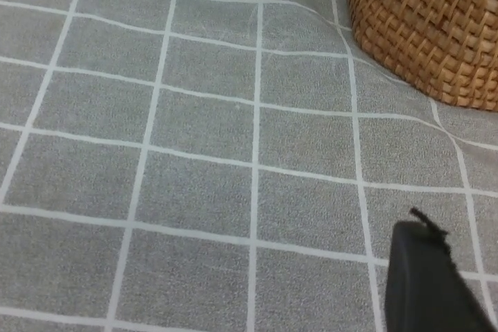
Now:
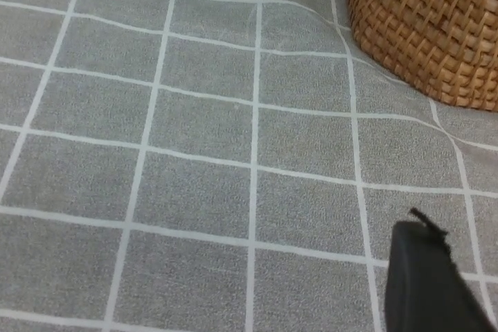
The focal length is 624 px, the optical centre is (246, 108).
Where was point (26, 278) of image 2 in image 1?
[29, 276]
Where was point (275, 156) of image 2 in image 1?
[276, 156]
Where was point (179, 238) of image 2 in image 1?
[180, 237]
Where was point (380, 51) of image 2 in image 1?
[381, 51]
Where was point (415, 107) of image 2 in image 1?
[416, 106]
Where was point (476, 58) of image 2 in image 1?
[477, 58]
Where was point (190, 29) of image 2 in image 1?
[192, 29]
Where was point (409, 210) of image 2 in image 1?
[410, 209]
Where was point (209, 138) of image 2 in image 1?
[211, 138]
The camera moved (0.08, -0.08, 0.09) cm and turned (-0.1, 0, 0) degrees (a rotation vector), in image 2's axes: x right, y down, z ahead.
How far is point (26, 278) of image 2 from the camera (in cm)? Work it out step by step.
In image 1: (29, 276)
Lens distortion: small
Without the rotation = (29, 276) rotated by (0.1, 0, 0) degrees = (29, 275)
Disparity in x = 29 − 26 = 3 px, too small to triangulate
Estimated depth ≈ 21.2 cm
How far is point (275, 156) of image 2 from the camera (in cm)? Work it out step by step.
In image 1: (276, 156)
Lens distortion: small
Without the rotation = (276, 156) rotated by (0.1, 0, 0) degrees = (276, 155)
Disparity in x = 276 − 275 = 1 px, too small to triangulate
Estimated depth ≈ 27.5 cm
